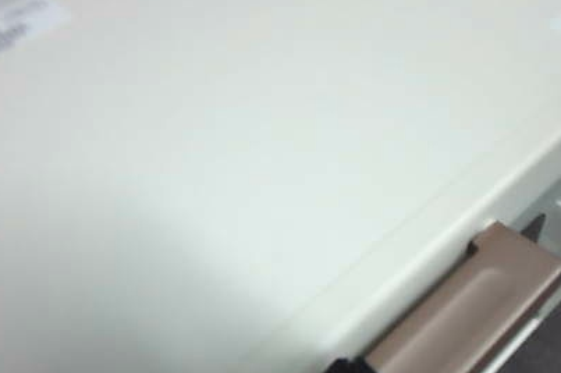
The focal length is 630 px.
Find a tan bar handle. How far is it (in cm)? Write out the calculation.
Position in the image: (432, 355)
Endpoints: (436, 286), (500, 346)
Size in pixels = √((500 − 436)² + (346 − 286)²) = 88 px
Physical size ≈ 2.5 cm
Depth = focal length × physical size / size in pixels = 630 × 2.5 / 88 = 17.9 cm
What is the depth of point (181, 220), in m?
0.185
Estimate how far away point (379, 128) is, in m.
0.206
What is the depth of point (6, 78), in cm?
22.7
